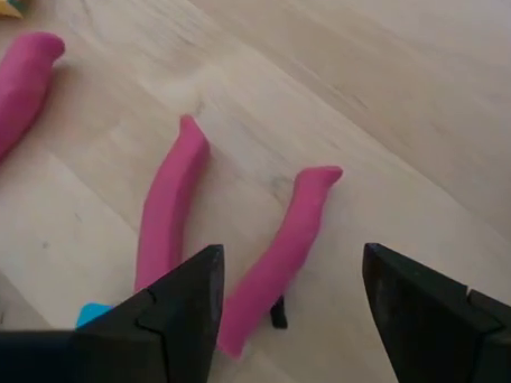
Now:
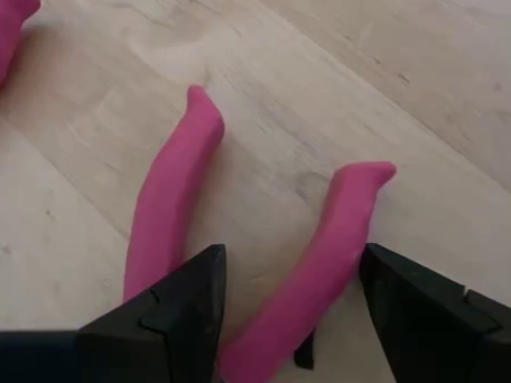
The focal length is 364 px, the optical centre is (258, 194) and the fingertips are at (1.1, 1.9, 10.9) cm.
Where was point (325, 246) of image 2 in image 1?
[289, 232]
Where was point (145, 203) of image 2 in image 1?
[149, 208]
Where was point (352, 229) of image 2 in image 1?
[307, 218]
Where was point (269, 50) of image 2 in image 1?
[250, 82]
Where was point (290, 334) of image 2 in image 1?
[263, 304]
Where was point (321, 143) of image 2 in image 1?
[289, 154]
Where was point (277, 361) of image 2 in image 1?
[253, 323]
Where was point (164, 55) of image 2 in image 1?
[165, 87]
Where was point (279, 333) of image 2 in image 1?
[254, 304]
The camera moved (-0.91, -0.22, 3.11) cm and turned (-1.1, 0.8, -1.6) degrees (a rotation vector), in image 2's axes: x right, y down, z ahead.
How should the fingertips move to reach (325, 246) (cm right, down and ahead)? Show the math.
In image 1: (289, 232)
Lens distortion: small
Without the rotation = (289, 232) rotated by (1.1, -0.8, 1.6) degrees = (283, 226)
Parallax in x = 283 - 325 = -42 px
Pixels from centre = 283 - 258 = 25 px
Depth = (focal length * move right - pixels from centre * move ahead) / parallax = (364 * (-0.91) - 25 * 3.11) / (-42) = (-331.24 - 77.75) / (-42) = -408.99 / (-42) = 9.7 cm
Right of the camera = (x - centre x) * depth / focal length = (325 - 258) * 9.7 / 364 = 1.8 cm
Down from the camera = (y - centre y) * depth / focal length = (246 - 194) * 9.7 / 364 = 1.4 cm
Offset = (right, down, depth) - fingertips = (1.8, 1.4, 9.7) - (1.1, 1.9, 10.9) = (0.7, -0.5, -1.2) cm
Is that point where the fingertips would close? yes
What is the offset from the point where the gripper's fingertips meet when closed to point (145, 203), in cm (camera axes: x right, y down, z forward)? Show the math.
In image 1: (149, 208)
Lens distortion: small
Without the rotation = (149, 208) rotated by (1.1, -0.8, 1.6) degrees = (143, 198)
Parallax in y = 198 - 203 = -5 px, too small to triangulate
Depth by eye: about 10.1 cm
Right of the camera = (x - centre x) * depth / focal length = (145 - 258) * 10.1 / 364 = -3.1 cm
Down from the camera = (y - centre y) * depth / focal length = (203 - 194) * 10.1 / 364 = 0.2 cm
Offset = (right, down, depth) - fingertips = (-3.1, 0.2, 10.1) - (1.1, 1.9, 10.9) = (-4.2, -1.7, -0.8) cm
Is that point where the fingertips would close? maybe
